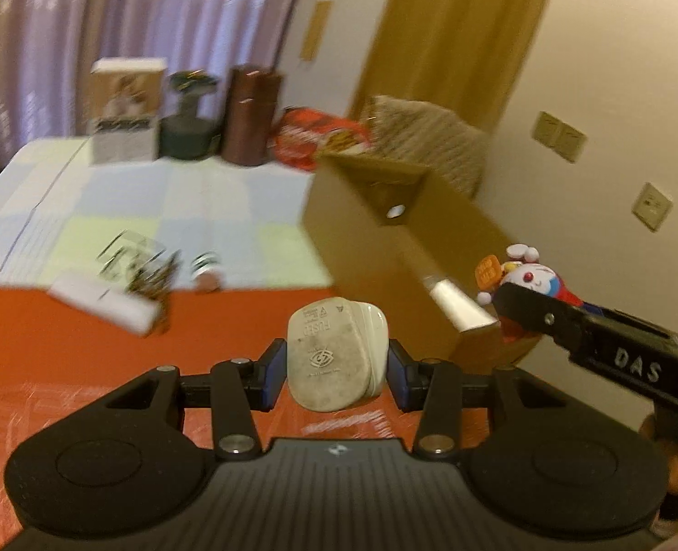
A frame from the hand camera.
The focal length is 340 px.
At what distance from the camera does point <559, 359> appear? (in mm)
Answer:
~789 mm
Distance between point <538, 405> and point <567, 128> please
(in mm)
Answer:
~957 mm
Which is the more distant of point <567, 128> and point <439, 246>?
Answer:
Point <567, 128>
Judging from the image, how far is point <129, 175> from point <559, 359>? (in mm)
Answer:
~1102 mm
